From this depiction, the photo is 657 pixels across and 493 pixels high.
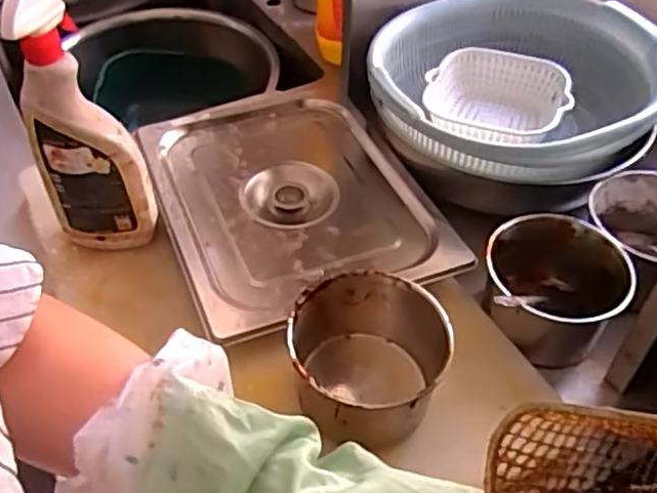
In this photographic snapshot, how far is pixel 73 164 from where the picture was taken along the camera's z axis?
59.3 cm

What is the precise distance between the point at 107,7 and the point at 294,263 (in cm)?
71.7

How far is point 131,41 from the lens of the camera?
112.3cm

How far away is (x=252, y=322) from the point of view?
584 mm

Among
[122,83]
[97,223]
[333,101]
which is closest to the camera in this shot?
[97,223]

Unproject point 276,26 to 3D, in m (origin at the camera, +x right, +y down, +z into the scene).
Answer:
(-0.084, -0.352, 1.061)

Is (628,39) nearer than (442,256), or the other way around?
(442,256)

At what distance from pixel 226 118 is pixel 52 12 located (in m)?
0.30

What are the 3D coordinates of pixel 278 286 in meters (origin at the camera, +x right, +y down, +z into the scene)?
(-0.047, 0.036, 0.622)

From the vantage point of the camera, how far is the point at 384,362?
590 mm

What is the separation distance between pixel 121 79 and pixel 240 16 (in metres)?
0.23

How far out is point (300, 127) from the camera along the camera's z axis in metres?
0.80

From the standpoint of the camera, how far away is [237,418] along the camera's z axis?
0.29 m

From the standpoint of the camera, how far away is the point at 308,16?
1035 mm

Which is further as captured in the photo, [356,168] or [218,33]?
[218,33]

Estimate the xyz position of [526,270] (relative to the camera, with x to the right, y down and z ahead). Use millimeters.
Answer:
(194, 22, 680)

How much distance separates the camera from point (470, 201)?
2.388ft

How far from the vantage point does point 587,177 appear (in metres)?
0.67

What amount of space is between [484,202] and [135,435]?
514 mm

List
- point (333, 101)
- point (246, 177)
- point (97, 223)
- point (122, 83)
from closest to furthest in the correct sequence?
point (97, 223) < point (246, 177) < point (333, 101) < point (122, 83)

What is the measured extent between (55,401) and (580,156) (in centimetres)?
52.0

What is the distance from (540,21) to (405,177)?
0.28 meters

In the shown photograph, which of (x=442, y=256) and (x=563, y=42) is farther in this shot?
(x=563, y=42)
